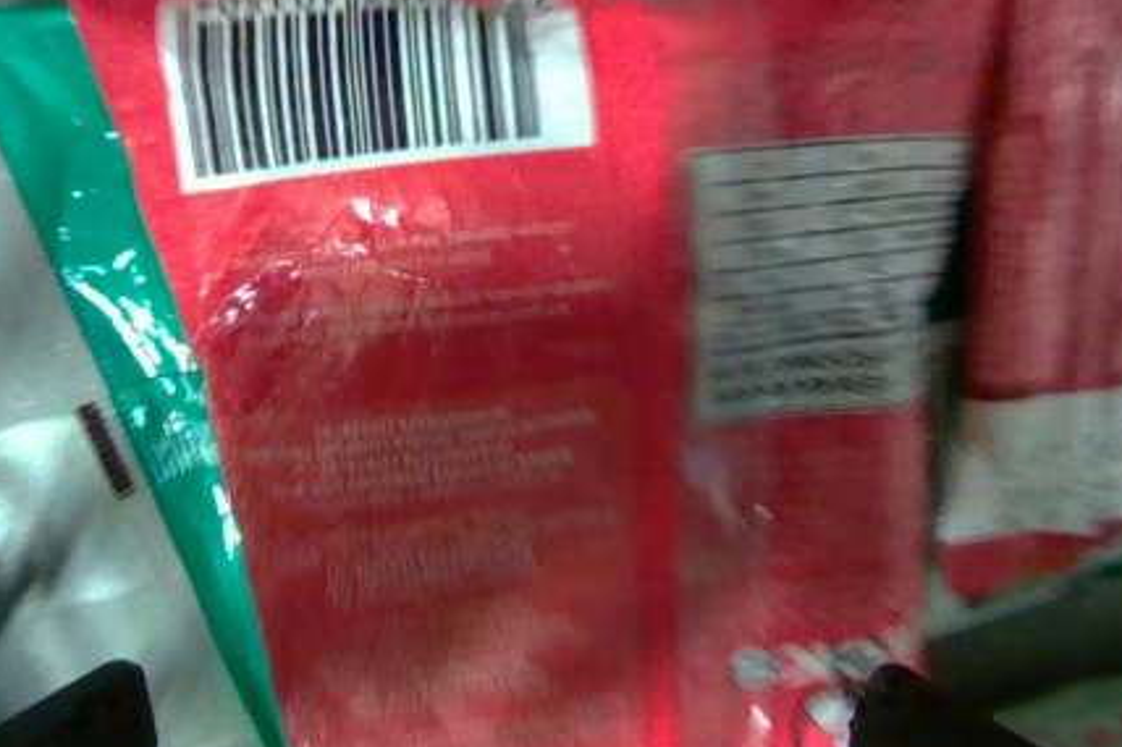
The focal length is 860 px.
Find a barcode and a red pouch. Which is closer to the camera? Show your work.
Barcode: pixel (323, 79), depth ≈ 8.6 cm
Red pouch: pixel (1047, 496), depth ≈ 13.2 cm
Compare the depths: 8.6 < 13.2
Closer: barcode
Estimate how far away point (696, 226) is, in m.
0.090
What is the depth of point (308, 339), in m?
0.091
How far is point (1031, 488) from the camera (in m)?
0.131
